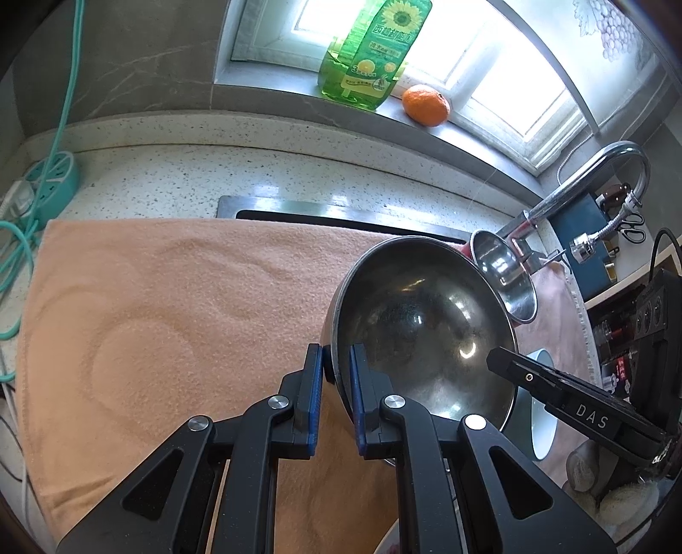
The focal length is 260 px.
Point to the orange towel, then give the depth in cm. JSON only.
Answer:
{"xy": [170, 323], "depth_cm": 15.2}

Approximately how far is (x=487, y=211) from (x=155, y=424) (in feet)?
1.967

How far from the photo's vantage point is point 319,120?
295mm

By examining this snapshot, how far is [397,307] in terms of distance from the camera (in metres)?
0.176

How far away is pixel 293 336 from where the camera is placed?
0.181 metres

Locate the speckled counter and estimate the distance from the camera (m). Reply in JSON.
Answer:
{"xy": [212, 171], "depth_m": 0.265}

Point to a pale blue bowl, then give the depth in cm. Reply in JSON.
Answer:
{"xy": [541, 422], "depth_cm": 18.5}

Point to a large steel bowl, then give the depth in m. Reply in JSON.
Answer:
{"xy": [422, 327], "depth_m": 0.181}

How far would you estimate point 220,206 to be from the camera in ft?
0.803

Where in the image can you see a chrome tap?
(577,183)

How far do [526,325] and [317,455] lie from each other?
31.7 centimetres

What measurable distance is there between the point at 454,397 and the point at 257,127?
35.2 cm

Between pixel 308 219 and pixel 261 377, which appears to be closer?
pixel 261 377

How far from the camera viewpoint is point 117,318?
0.136 meters

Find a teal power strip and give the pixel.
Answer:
[51,183]

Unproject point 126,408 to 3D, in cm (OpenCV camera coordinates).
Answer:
(-13.4, 8.0, 11.4)

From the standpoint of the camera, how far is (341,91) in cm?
25.9

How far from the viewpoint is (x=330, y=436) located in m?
0.156

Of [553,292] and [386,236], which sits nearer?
[386,236]

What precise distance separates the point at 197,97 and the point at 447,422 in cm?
37.0

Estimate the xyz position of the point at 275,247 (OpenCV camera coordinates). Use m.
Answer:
(-0.049, -0.029, 0.209)

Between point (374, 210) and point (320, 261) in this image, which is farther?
point (374, 210)

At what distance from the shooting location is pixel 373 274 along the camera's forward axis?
162mm
